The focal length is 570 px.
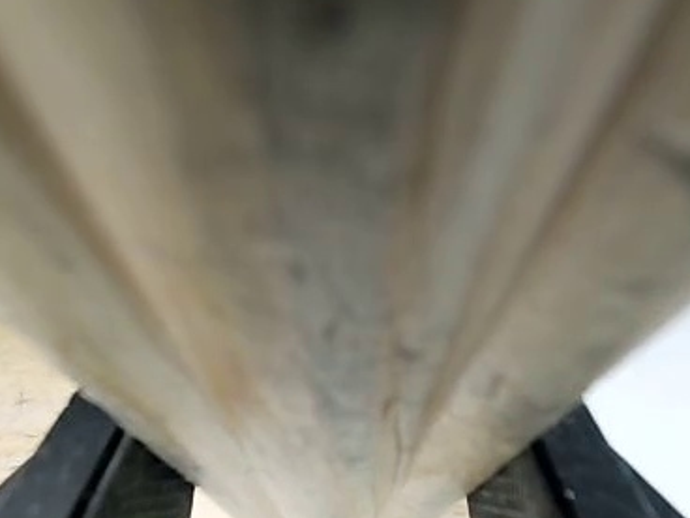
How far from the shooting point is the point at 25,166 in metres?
0.041

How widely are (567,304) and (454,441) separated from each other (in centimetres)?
2.4

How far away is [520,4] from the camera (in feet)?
0.113

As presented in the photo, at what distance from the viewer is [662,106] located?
0.125ft

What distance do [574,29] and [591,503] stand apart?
0.046 metres

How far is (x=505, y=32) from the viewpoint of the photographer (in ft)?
0.116

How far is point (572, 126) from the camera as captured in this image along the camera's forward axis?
3.9cm

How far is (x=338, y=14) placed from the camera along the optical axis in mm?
34

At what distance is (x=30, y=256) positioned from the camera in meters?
0.047

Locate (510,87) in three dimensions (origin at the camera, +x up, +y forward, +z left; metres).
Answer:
(0.011, 0.037, -0.010)

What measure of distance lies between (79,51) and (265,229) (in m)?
0.016

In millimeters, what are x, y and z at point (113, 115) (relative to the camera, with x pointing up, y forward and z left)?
(9, 39, 15)

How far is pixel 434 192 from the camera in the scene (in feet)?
0.139

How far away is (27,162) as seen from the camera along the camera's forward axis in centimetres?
4.1

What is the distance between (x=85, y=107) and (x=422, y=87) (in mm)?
22

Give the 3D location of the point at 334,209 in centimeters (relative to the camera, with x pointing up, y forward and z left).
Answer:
(0.4, 4.3, 0.1)
